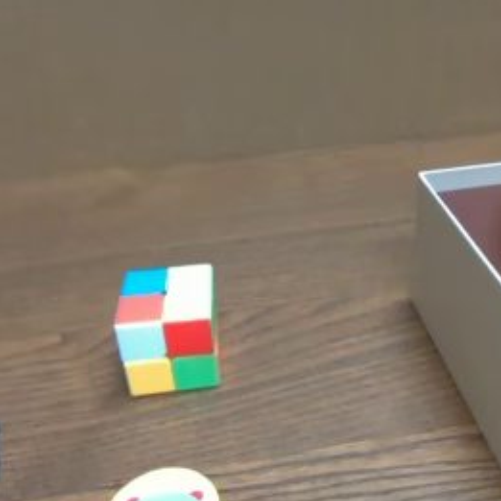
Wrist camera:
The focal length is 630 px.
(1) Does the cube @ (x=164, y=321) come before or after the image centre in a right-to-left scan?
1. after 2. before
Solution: 1.
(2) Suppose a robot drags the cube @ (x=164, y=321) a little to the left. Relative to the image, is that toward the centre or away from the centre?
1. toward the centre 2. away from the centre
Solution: 2.
